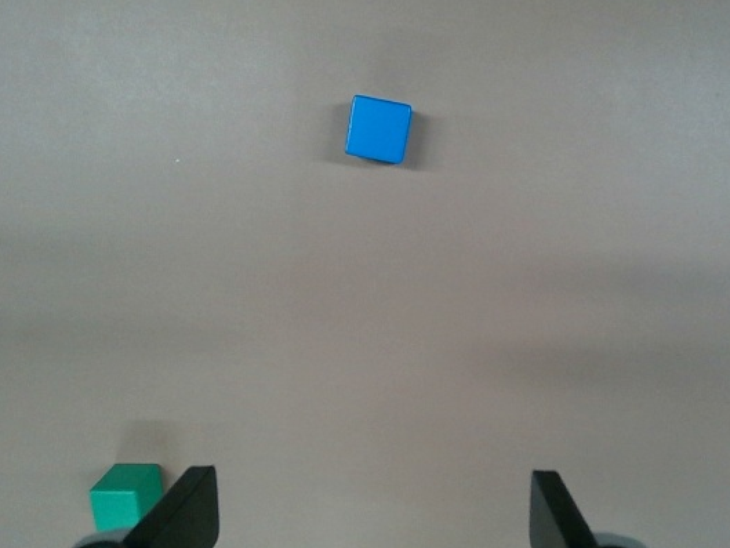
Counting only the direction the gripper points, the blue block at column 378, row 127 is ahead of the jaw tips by 30.3 centimetres.
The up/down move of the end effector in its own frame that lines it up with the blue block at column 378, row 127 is 16.1 centimetres up.
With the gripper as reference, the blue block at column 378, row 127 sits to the left.
